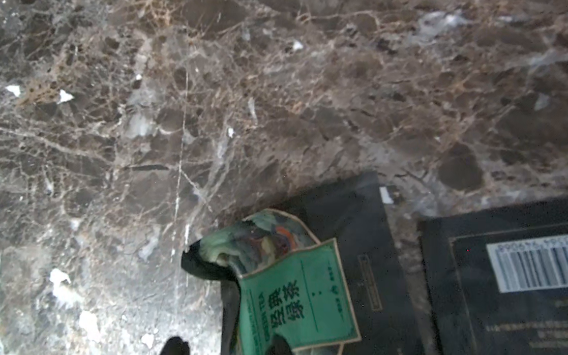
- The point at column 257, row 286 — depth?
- 13.4cm
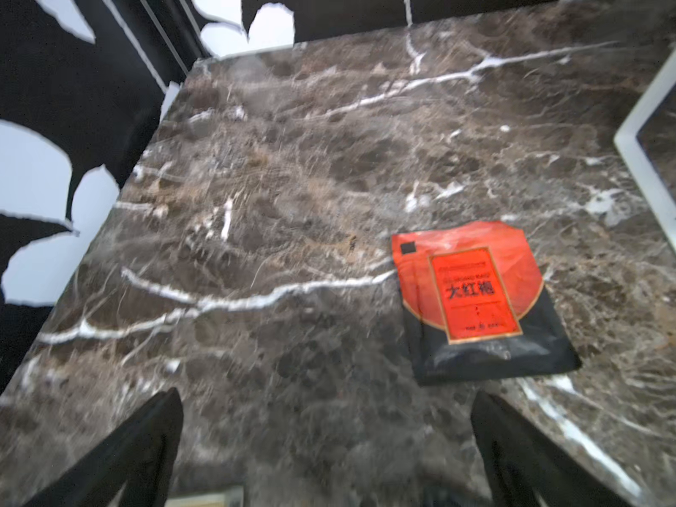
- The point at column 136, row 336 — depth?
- 19.9cm
